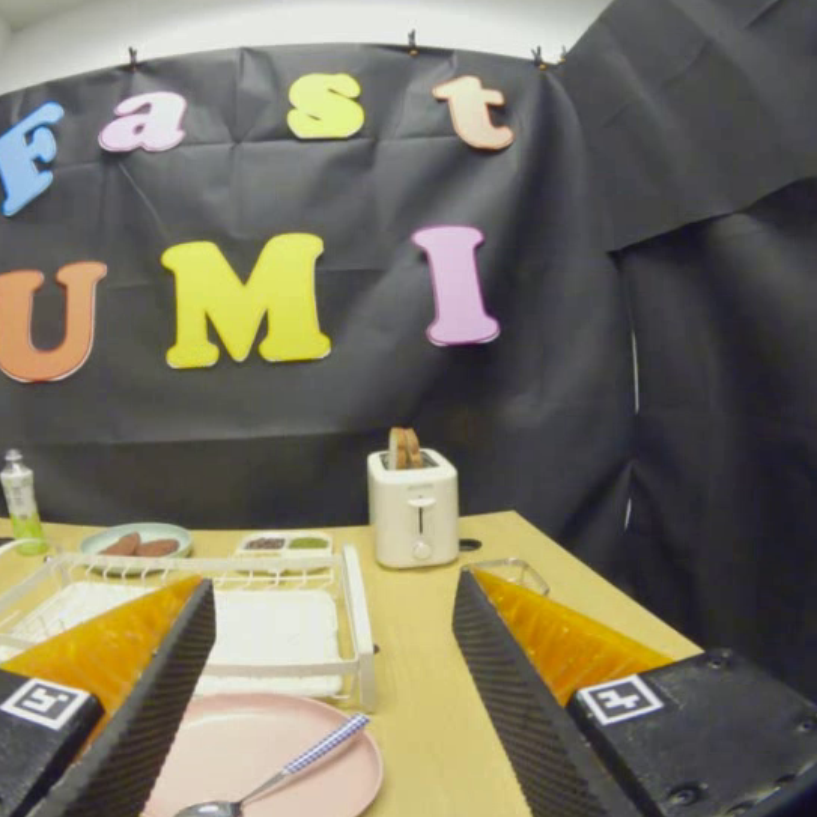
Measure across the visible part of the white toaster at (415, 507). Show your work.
Actual size ≈ 12.5 cm
Opposite edges: (369, 510), (456, 506)
Size in the image = √((456 - 369)² + (510 - 506)²) = 87 px
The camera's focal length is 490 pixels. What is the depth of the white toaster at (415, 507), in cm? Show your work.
Distance from the camera = focal length × actual size / size in the image = 490 × 12.5 / 87 = 70.4 cm
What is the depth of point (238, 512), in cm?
97.0
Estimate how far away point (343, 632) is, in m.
0.478
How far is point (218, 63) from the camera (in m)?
0.962
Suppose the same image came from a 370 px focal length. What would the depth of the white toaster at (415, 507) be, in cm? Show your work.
Distance from the camera = focal length × actual size / size in the image = 370 × 12.5 / 87 = 53.2 cm
